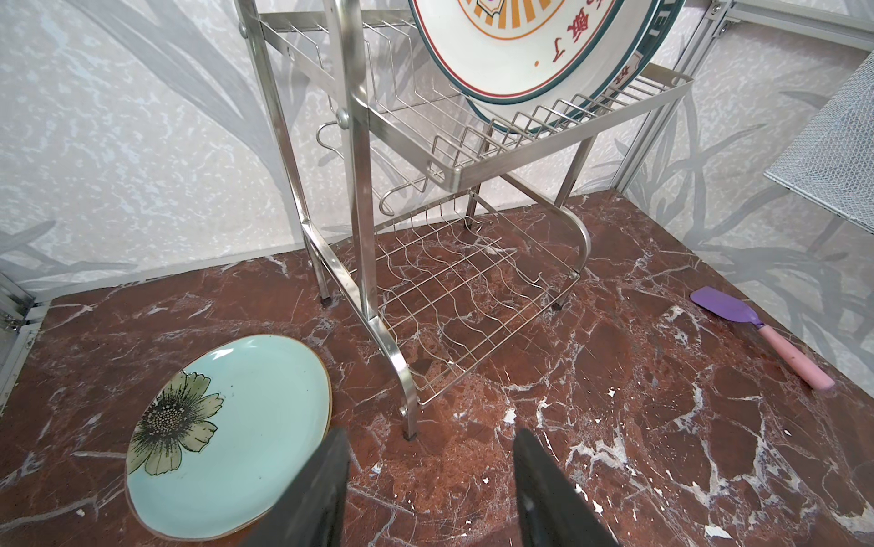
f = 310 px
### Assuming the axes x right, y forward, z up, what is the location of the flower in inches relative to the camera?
(-11.5, 13.5, -6.3)

